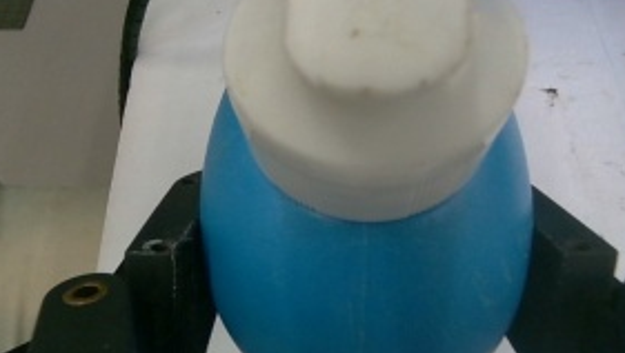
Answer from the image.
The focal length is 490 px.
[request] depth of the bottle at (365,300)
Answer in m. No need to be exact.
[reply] I'd say 0.07 m.
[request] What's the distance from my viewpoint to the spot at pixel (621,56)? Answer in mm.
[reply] 296 mm or so.
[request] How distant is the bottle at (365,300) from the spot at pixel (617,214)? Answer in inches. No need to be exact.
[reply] Close to 9 in.
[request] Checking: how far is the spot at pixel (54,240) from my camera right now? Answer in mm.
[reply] The spot at pixel (54,240) sits about 396 mm away.
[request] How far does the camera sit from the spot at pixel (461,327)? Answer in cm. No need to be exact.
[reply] 7 cm or so.
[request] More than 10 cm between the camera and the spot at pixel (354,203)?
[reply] Nope
